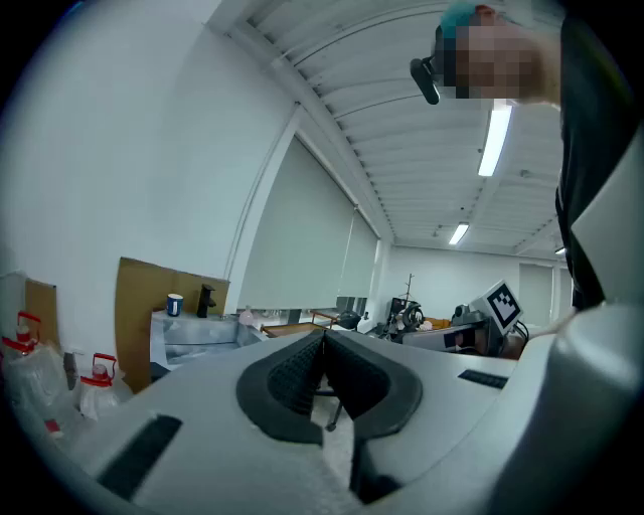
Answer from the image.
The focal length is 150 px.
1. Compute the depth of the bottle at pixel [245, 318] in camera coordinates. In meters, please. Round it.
0.75
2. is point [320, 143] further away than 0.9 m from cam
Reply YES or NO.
YES
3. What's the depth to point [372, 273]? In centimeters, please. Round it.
391
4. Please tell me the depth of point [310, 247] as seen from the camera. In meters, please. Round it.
1.78
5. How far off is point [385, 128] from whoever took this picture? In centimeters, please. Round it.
137
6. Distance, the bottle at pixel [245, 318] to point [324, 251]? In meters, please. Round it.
1.41
